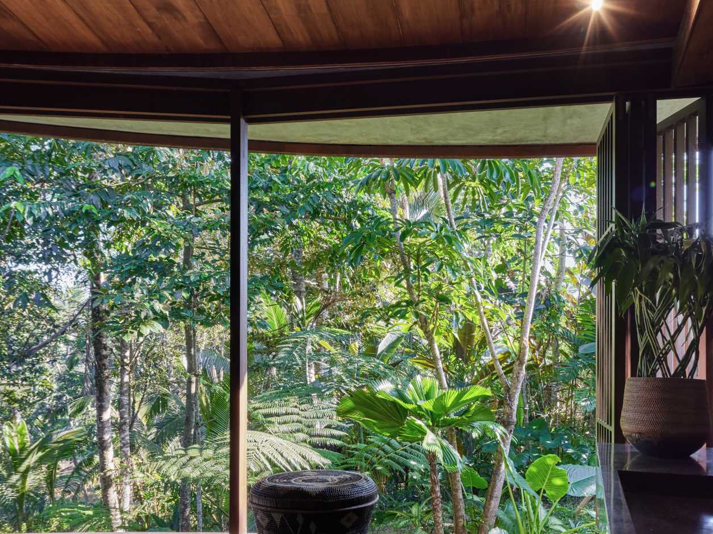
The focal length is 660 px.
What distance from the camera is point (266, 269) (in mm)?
6377

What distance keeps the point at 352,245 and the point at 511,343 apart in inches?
78.0

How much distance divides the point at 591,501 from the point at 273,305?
11.2 feet

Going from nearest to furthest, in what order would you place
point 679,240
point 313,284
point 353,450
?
1. point 679,240
2. point 353,450
3. point 313,284

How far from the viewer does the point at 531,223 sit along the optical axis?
232 inches

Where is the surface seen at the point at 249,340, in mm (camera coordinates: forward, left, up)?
(6166, 1000, -697)

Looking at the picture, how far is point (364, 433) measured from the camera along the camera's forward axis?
5796mm

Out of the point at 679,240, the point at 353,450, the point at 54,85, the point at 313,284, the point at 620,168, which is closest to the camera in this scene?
the point at 679,240

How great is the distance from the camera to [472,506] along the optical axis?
18.7ft

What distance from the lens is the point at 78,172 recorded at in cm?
579

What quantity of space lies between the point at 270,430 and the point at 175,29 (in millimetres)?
3474

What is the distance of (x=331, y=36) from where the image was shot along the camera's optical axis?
8.36ft

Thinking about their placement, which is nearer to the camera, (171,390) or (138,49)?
(138,49)

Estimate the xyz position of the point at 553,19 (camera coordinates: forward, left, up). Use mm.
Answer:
(2344, -698, 872)

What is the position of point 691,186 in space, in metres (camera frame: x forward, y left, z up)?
(2.36, -1.21, 0.29)

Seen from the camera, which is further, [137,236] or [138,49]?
[137,236]

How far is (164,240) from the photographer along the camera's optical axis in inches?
218

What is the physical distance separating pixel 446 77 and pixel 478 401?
254 cm

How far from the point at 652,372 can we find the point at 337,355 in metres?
3.93

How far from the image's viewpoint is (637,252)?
1.78m

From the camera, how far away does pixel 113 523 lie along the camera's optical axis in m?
6.22

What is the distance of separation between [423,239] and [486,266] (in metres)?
0.57

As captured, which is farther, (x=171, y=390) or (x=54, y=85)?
(x=171, y=390)
